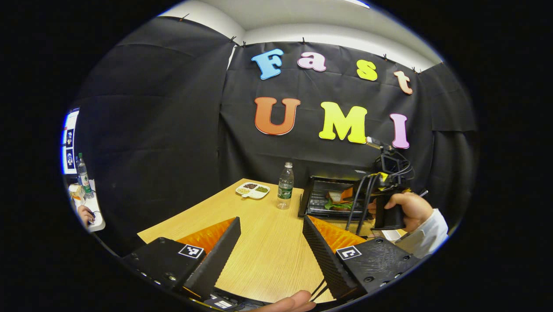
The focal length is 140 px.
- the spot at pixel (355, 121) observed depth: 776mm
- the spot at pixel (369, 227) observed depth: 374mm
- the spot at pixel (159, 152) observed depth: 523mm
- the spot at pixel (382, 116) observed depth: 734mm
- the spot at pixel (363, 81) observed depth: 734mm
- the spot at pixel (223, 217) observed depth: 413mm
